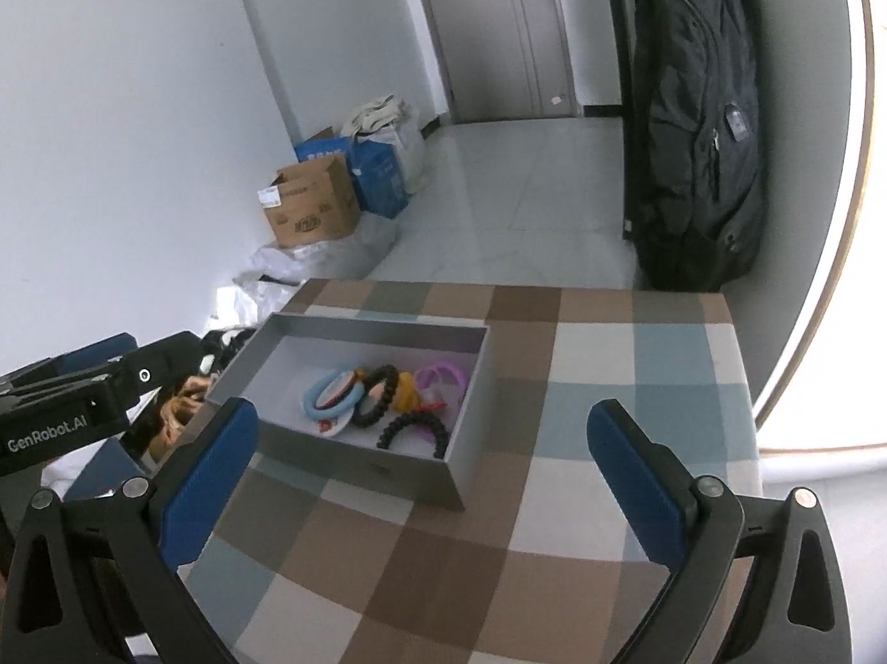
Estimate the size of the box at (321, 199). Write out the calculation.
Actual size: about 29.3 cm
Opposite edges: (266, 216), (353, 190)
Apparent size = sqrt((353 - 266)^2 + (216 - 190)^2) = 91 px
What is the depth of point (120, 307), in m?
0.82
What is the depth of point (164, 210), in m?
0.92
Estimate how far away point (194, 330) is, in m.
1.04
